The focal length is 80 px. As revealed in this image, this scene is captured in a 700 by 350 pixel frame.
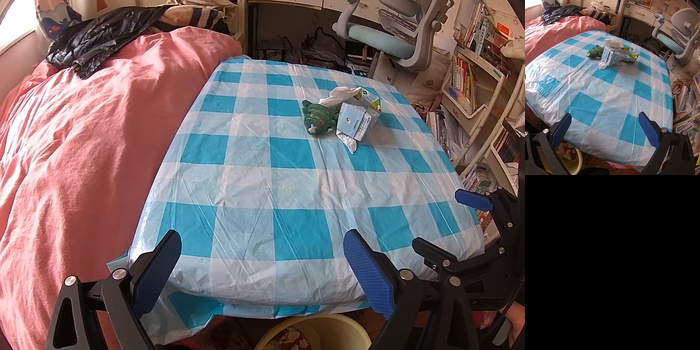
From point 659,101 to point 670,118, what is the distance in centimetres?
6.0

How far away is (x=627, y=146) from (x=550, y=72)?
0.250 m

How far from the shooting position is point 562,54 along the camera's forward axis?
232 millimetres

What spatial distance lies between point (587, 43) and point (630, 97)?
28.7 centimetres

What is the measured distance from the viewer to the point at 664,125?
158mm

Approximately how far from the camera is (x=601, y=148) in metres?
0.108

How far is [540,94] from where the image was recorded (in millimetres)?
130

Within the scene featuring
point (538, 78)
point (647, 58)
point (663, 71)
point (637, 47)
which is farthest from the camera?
point (637, 47)

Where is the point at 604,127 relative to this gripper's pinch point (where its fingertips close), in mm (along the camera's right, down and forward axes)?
(-2, 29, 7)

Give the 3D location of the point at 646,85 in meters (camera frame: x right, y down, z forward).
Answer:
(0.102, -0.006, 0.231)

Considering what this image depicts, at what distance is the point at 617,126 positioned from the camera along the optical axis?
0.141 m

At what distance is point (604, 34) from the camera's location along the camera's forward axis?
1.355ft

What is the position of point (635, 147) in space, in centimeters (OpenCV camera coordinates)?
(4.6, 10.9, 11.9)

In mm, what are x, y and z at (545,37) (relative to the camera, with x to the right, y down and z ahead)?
(-297, -235, 232)

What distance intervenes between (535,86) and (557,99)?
82 millimetres

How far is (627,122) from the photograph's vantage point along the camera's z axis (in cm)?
14.9

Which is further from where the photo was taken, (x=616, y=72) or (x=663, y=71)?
(x=663, y=71)

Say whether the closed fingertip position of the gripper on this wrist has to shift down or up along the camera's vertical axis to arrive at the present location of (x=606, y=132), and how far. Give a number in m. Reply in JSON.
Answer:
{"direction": "down", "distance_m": 0.037}

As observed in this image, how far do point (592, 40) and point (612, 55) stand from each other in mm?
218

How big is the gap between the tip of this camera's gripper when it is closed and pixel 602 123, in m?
0.026

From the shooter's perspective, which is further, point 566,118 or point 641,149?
point 641,149

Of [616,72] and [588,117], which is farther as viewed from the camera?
[616,72]

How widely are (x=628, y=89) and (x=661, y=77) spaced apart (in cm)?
17.8

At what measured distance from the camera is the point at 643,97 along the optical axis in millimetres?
199

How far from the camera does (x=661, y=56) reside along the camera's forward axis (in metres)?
1.127

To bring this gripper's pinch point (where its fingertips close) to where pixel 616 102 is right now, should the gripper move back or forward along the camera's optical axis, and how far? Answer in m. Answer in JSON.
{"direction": "forward", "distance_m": 0.046}

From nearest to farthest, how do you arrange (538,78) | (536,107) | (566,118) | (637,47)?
(566,118) < (536,107) < (538,78) < (637,47)
